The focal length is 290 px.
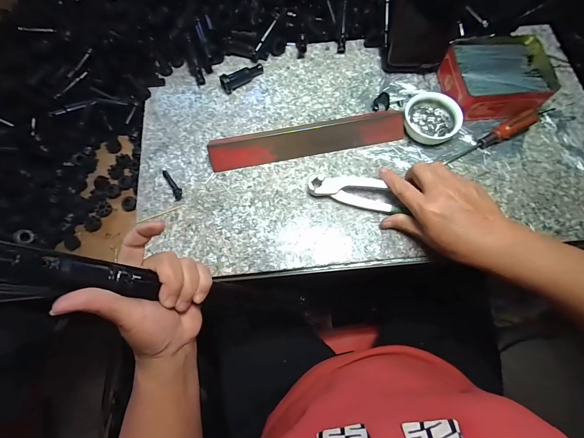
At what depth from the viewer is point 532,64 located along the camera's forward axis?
415mm

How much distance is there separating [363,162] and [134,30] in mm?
367

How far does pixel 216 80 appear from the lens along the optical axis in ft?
1.458

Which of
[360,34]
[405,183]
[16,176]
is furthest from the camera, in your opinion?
[360,34]

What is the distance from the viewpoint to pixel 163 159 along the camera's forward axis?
40.0cm

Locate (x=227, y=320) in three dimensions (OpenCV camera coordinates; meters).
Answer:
(-0.107, 0.170, 0.491)

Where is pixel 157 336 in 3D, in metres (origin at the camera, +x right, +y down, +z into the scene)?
(-0.113, 0.098, 0.246)

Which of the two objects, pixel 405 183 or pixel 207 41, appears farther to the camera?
pixel 207 41

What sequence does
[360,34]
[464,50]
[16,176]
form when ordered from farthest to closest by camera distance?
[360,34]
[464,50]
[16,176]

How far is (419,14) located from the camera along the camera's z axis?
405mm

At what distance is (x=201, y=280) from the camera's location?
0.913 ft

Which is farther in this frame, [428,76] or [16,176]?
[428,76]

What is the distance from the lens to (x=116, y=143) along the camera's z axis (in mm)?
443

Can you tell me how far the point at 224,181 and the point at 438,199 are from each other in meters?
0.257

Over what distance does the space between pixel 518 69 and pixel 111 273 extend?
556mm

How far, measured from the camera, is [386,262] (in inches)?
13.90

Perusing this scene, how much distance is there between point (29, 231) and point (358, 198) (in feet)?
1.364

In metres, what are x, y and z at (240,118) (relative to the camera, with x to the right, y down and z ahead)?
(-0.074, -0.144, 0.422)

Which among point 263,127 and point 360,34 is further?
point 360,34

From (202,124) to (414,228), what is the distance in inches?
12.46

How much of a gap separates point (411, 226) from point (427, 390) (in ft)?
0.546

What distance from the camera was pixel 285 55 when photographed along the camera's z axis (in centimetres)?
46.4

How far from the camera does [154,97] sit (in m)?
0.436
